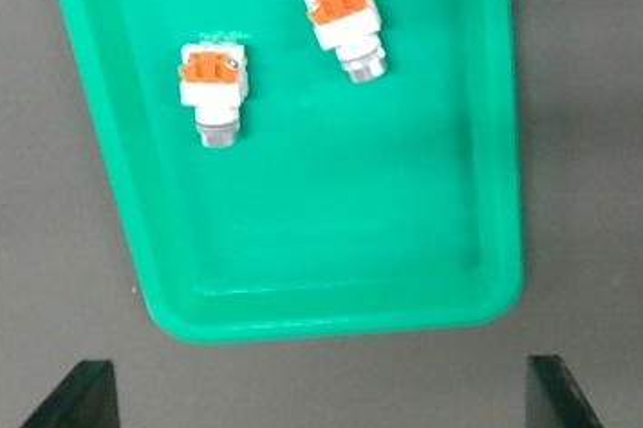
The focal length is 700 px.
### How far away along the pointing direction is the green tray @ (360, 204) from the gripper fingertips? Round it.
33 centimetres

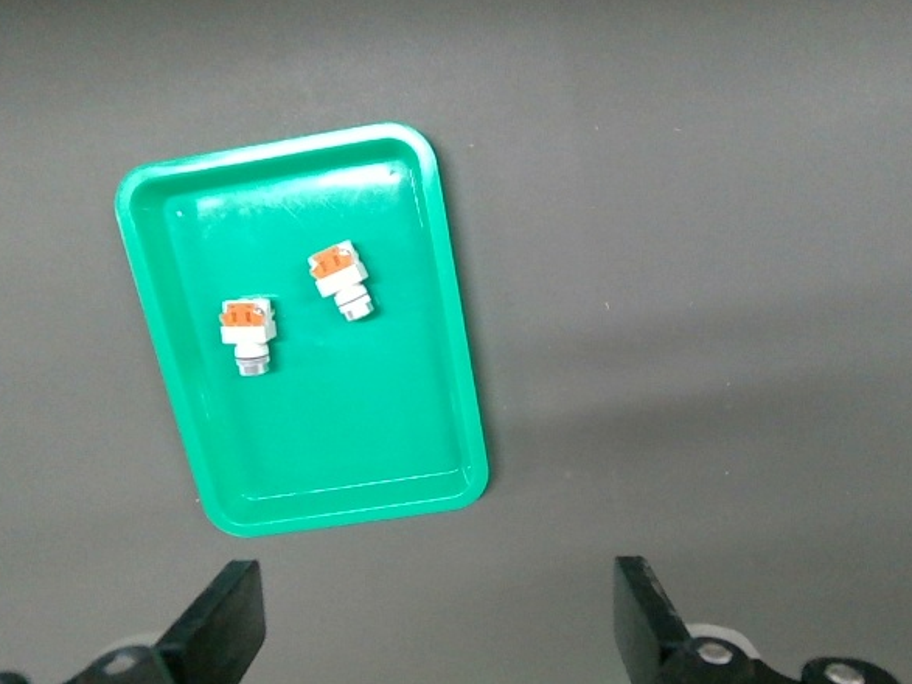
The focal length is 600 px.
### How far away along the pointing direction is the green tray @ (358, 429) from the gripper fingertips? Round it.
39 centimetres

